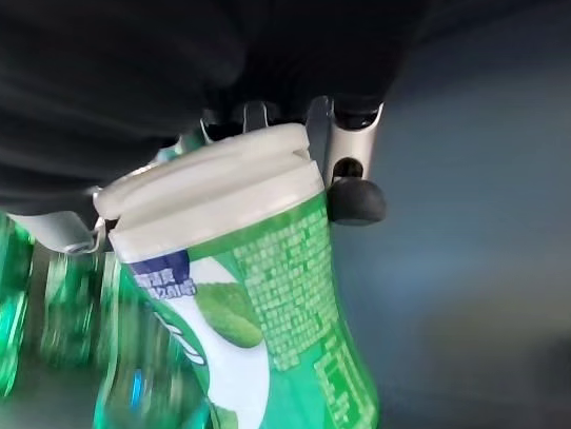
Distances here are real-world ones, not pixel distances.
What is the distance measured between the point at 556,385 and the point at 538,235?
0.132 meters

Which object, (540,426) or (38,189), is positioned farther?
(540,426)

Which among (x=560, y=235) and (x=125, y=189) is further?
(x=560, y=235)

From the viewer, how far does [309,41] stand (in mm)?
74

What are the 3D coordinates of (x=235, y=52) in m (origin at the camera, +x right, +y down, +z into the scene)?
(-0.010, -0.031, 0.067)

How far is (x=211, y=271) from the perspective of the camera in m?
0.093

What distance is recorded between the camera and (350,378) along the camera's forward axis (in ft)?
0.392

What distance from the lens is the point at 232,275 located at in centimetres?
9.4

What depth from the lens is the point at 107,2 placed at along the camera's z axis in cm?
4.6

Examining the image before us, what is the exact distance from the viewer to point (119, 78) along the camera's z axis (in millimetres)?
60

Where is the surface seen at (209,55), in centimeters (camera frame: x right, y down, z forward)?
(-1.4, -2.9, 6.3)

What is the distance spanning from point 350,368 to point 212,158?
0.299 ft

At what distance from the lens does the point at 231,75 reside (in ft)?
0.239

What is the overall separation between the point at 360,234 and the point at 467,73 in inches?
7.81

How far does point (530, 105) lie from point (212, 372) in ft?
1.251

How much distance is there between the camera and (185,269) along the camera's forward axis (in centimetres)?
9.1

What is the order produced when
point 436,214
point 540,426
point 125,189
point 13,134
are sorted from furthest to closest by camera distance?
1. point 436,214
2. point 540,426
3. point 125,189
4. point 13,134

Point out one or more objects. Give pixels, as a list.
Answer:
- green white-lidded container (277, 332)
